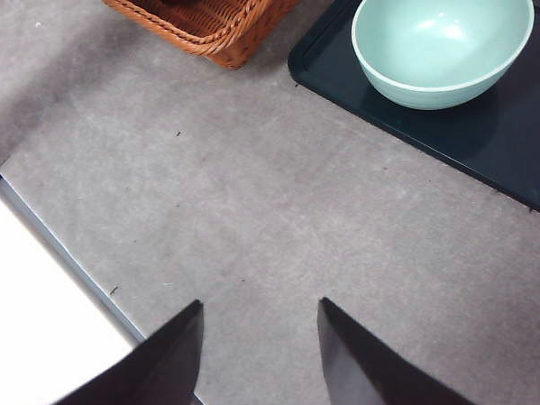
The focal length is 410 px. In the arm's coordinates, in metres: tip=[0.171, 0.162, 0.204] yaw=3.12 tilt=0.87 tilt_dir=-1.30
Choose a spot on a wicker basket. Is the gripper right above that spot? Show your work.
Wicker basket: at (224, 31)
Spot straight below the gripper: (343, 369)
Gap right in the image ≈ -0.065 m
Gap up in the image ≈ 0.261 m
Image right, in the arm's axes = (cos(yaw), sin(yaw)) = (cos(3.12), sin(3.12)) = (-1.000, 0.022)
Image up, in the arm's axes = (-sin(yaw), cos(yaw)) = (-0.022, -1.000)
Move = gap right · image right + gap up · image up = -0.065 · (-1.000, 0.022) + 0.261 · (-0.022, -1.000) = (0.059, -0.262) m
Goal = tip + move = (0.171, 0.162) + (0.059, -0.262) = (0.230, -0.100) m
Length of the move = √(0.059² + (-0.262)²) = 0.269 m
Lined up (within 0.02 m)? 0.269 ≥ 0.02, so no
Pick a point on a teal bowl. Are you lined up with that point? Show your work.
Teal bowl: at (430, 54)
Spot straight below the gripper: (343, 369)
Gap right in the image ≈ 0.096 m
Gap up in the image ≈ 0.244 m
Image right, in the arm's axes = (cos(yaw), sin(yaw)) = (cos(3.12), sin(3.12)) = (-1.000, 0.022)
Image up, in the arm's axes = (-sin(yaw), cos(yaw)) = (-0.022, -1.000)
Move = gap right · image right + gap up · image up = 0.096 · (-1.000, 0.022) + 0.244 · (-0.022, -1.000) = (-0.101, -0.242) m
Goal = tip + move = (0.171, 0.162) + (-0.101, -0.242) = (0.070, -0.080) m
Length of the move = √((-0.101)² + (-0.242)²) = 0.262 m
Lined up (within 0.02 m)? 0.262 ≥ 0.02, so no
